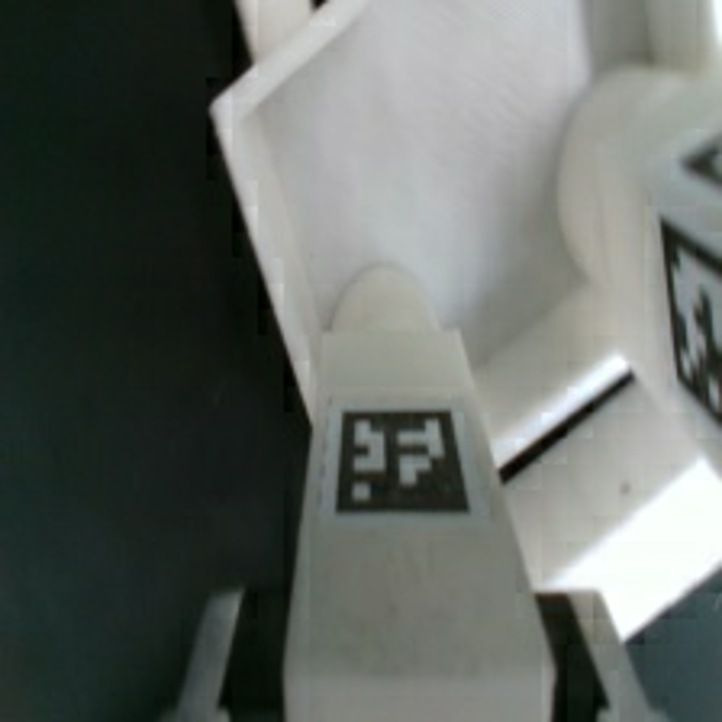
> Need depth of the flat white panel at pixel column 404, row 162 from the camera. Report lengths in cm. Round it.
14
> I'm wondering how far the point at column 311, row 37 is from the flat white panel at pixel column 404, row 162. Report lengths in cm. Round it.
4
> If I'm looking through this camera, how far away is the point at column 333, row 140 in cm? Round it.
13
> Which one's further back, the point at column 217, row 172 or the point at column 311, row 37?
point at column 217, row 172
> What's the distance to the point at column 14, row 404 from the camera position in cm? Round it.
14
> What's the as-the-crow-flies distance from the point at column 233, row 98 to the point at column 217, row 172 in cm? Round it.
3
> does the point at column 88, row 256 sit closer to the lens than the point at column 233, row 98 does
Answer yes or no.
no
